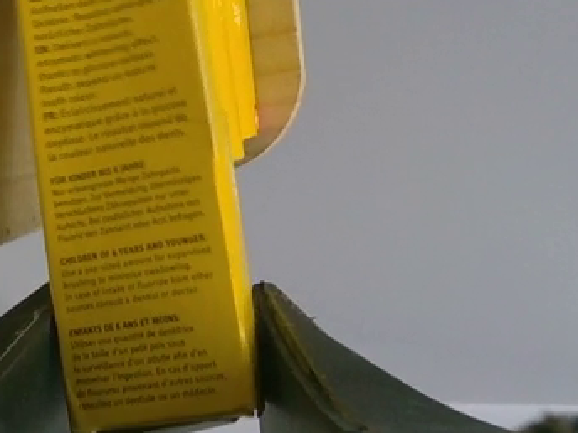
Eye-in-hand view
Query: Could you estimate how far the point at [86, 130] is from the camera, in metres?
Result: 0.114 metres from the camera.
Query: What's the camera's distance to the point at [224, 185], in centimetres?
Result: That's 11.7 centimetres.
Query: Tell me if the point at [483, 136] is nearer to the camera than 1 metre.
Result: Yes
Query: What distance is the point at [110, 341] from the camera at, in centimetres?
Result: The camera is 11.2 centimetres from the point at [110, 341].
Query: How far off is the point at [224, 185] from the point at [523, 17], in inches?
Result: Approximately 16.5 inches.
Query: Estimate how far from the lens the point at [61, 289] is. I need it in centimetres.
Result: The camera is 11.2 centimetres from the point at [61, 289].
